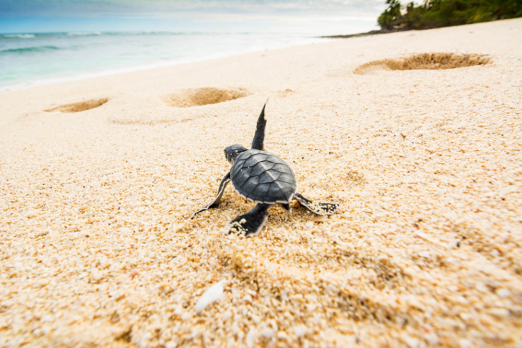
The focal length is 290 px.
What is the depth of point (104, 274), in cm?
13.9
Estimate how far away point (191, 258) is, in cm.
14.4
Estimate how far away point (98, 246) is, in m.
0.15
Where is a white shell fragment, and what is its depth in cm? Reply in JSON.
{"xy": [210, 296], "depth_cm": 12.5}
